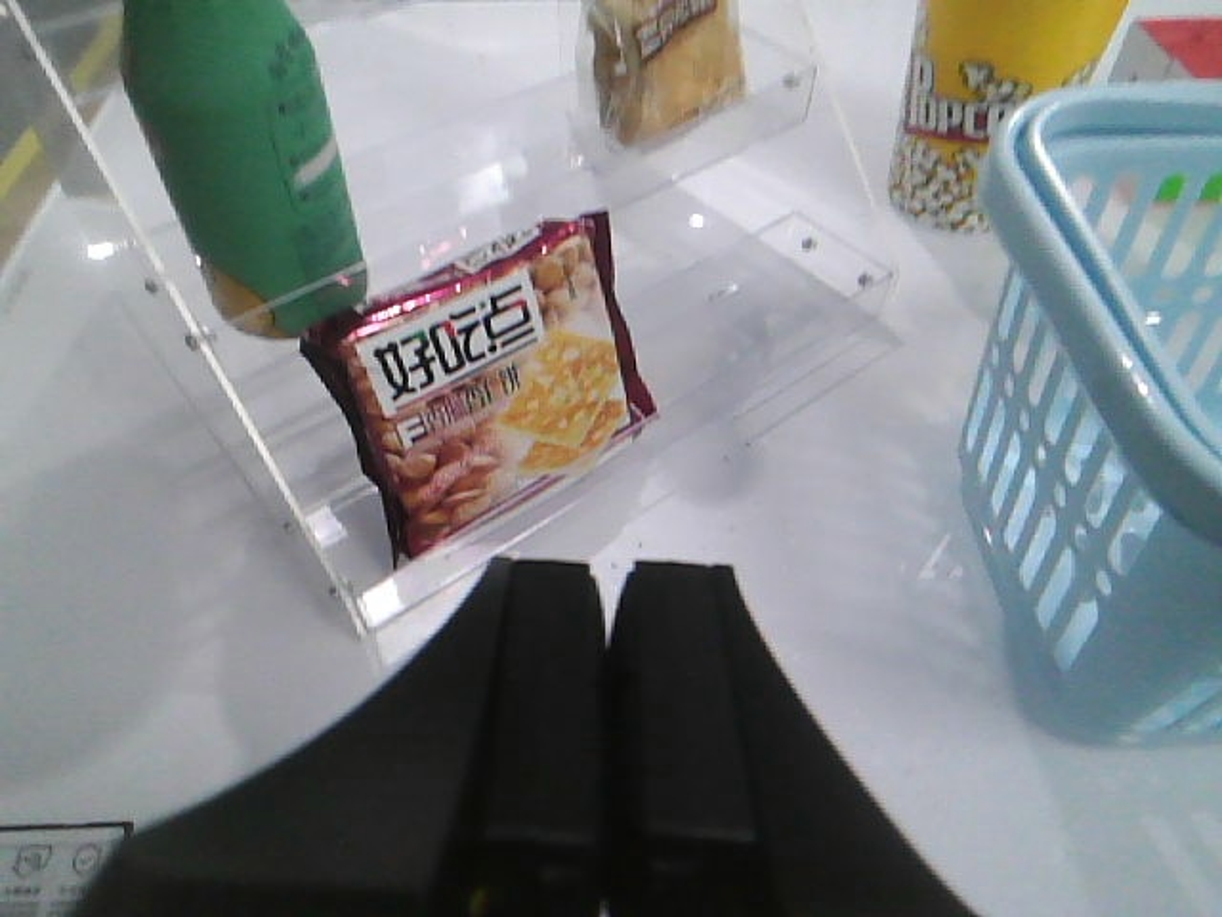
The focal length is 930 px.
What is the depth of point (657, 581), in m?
0.108
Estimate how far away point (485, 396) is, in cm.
39.7
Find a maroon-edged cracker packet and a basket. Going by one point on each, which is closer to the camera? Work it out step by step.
Maroon-edged cracker packet: pixel (485, 381), depth ~ 39.4 cm
Basket: pixel (1096, 572), depth ~ 33.0 cm
Comparison: 33.0 < 39.4
Answer: basket
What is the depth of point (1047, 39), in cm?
49.8
